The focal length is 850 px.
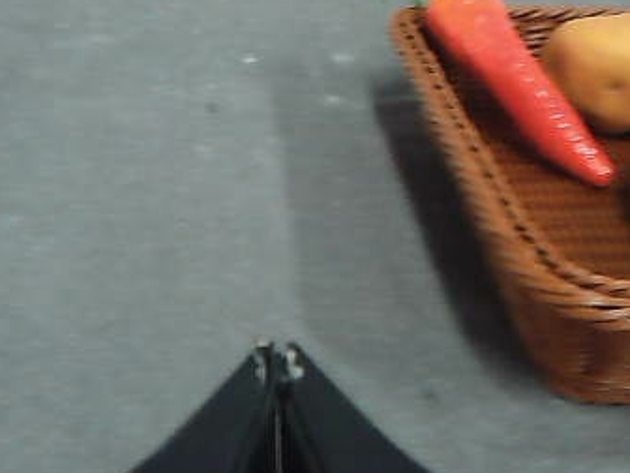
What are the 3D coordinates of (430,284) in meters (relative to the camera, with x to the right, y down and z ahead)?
(0.048, 0.020, 0.361)

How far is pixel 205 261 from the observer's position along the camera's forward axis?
36.3 cm

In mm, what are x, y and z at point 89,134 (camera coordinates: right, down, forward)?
(-122, -55, 455)

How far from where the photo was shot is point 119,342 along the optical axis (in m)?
0.316

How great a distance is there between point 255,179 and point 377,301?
0.109 meters

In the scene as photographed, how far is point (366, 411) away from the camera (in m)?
0.296

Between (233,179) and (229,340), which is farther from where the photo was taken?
(233,179)

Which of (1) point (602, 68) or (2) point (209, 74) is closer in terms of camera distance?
(1) point (602, 68)

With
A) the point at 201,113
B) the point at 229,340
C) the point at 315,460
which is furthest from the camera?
the point at 201,113

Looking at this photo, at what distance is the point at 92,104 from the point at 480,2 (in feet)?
0.735

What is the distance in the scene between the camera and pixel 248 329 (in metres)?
0.328

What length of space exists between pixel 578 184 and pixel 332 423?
343 mm

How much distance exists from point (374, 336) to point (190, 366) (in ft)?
0.235

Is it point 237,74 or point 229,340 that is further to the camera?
point 237,74

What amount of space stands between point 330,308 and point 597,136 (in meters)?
0.210

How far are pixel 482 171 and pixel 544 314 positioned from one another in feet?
0.201

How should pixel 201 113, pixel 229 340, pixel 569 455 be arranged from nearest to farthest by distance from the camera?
pixel 569 455, pixel 229 340, pixel 201 113

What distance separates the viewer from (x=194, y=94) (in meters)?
0.508

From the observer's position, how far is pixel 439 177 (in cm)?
43.8

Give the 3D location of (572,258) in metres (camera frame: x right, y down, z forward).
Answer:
(0.109, 0.009, 0.368)

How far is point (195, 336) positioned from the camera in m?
0.322

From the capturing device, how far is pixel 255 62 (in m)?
0.557

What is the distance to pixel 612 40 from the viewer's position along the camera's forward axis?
0.442 meters
